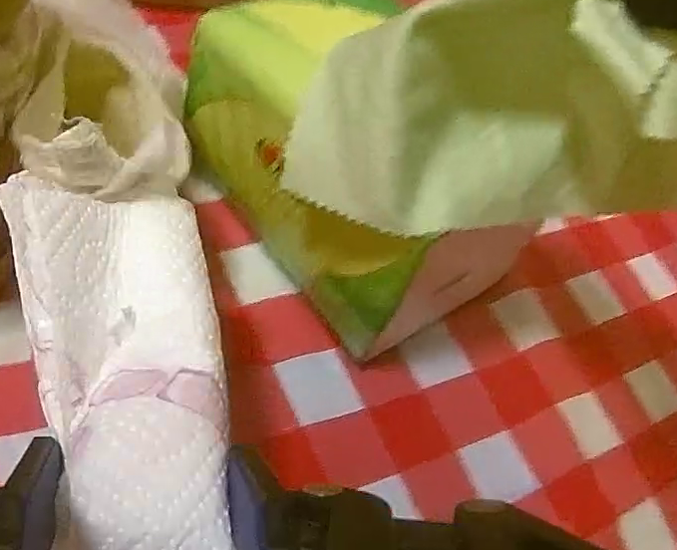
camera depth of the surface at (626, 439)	30.6 cm.
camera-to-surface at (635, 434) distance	30.9 cm.
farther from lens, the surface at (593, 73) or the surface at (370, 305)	The surface at (370, 305).
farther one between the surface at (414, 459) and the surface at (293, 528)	The surface at (414, 459).
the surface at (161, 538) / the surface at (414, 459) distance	15.4 cm.
